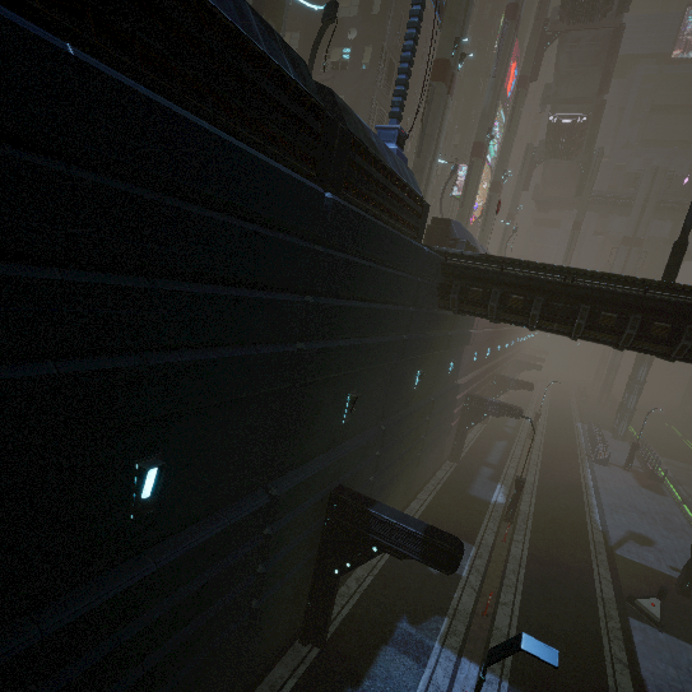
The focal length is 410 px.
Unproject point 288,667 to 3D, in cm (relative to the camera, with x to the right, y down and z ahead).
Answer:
(-156, 881, 1073)

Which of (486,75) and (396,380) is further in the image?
(486,75)

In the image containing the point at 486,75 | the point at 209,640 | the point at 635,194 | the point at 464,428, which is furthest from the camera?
the point at 635,194

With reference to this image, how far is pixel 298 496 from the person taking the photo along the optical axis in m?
9.28

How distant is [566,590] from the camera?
1620 cm

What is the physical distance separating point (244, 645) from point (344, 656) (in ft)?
12.4

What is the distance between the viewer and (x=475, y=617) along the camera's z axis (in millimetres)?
13781

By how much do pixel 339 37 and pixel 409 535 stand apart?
29.3 meters

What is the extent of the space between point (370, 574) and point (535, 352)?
73.9 meters

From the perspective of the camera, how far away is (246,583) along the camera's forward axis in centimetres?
829

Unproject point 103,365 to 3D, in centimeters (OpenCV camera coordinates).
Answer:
(-265, 22, 449)

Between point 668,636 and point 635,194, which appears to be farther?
point 635,194

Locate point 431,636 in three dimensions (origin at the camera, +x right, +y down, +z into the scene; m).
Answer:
(2.77, 9.39, 12.64)

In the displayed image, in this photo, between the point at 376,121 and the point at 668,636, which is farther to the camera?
the point at 376,121

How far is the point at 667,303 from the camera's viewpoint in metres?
11.4

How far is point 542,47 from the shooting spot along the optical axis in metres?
37.8

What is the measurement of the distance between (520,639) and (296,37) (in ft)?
104

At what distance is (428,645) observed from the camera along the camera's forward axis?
12.3 meters

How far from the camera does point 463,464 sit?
89.6ft

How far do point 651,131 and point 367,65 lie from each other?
55.0 meters

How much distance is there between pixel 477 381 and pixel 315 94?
25602 mm

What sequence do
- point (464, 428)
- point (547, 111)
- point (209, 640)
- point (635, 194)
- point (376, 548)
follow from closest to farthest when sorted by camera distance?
1. point (209, 640)
2. point (376, 548)
3. point (464, 428)
4. point (635, 194)
5. point (547, 111)

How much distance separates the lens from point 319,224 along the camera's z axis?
737cm
